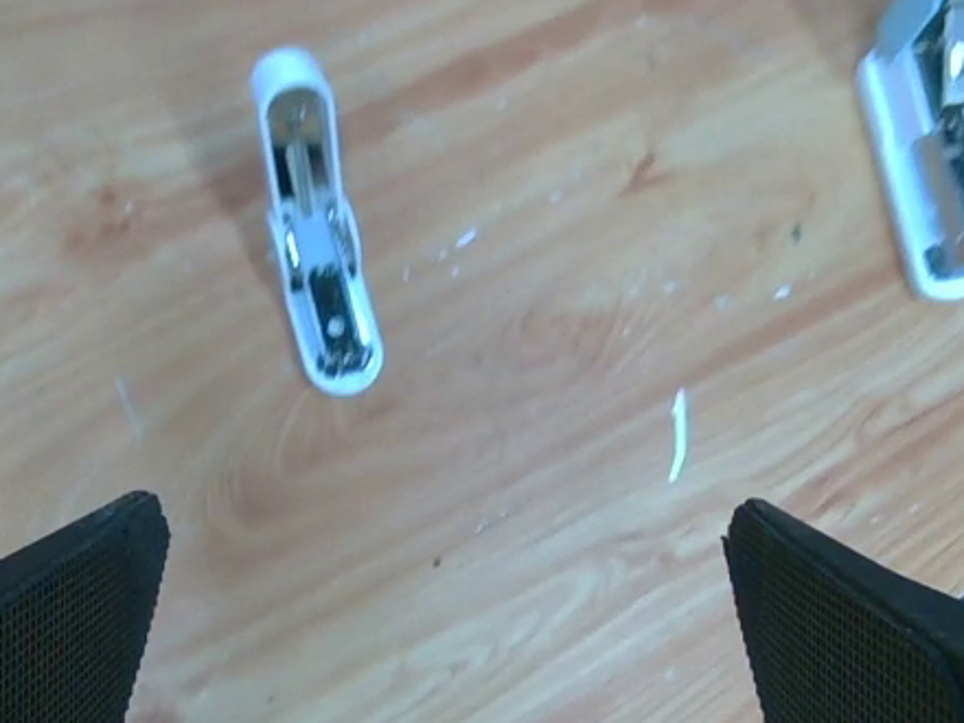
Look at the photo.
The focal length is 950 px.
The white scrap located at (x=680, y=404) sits 8.7 inches from the gripper's fingertips.
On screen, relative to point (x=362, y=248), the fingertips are lower.
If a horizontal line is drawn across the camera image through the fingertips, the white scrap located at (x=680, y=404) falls above it.
